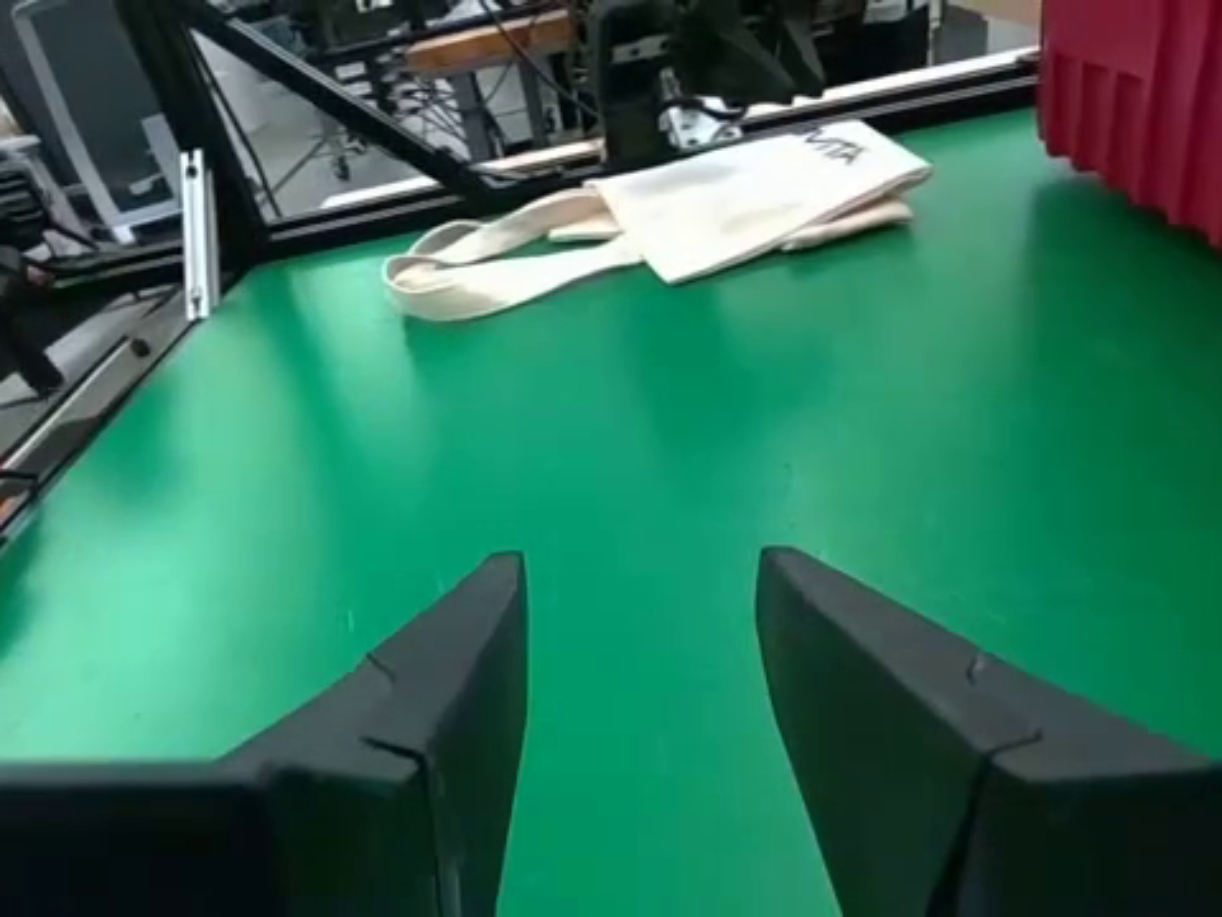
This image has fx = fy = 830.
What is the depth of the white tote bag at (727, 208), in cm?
54.8
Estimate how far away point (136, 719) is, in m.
0.320
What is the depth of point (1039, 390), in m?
0.367
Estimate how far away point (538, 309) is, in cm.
54.9
